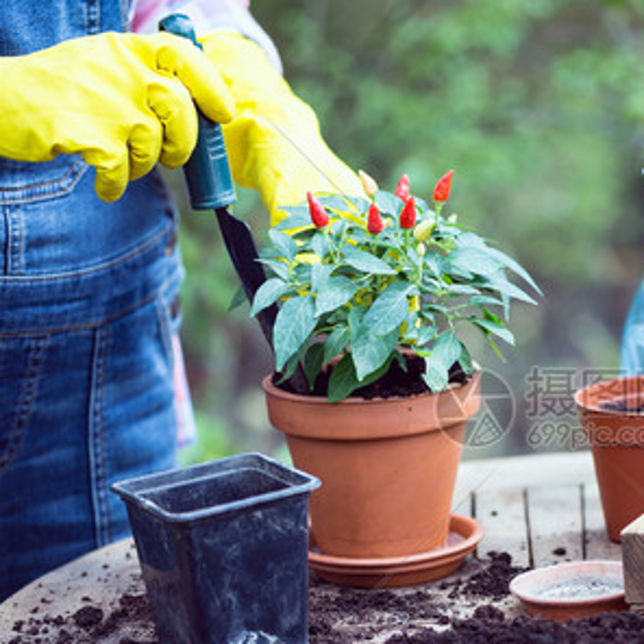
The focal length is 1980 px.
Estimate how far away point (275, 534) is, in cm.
126.8
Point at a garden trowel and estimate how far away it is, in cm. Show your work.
Location: (220, 192)
Edges: (168, 18), (268, 344)
Size in pixels = √((268 - 168)² + (344 - 18)²) = 341 px
Real size ≈ 25.0 cm
Depth = focal length × real size / size in pixels = 1980 × 25.0 / 341 = 145.2 cm
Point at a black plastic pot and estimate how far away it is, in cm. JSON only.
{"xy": [223, 553], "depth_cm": 125.0}
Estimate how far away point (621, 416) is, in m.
1.46
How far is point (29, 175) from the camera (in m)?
1.56
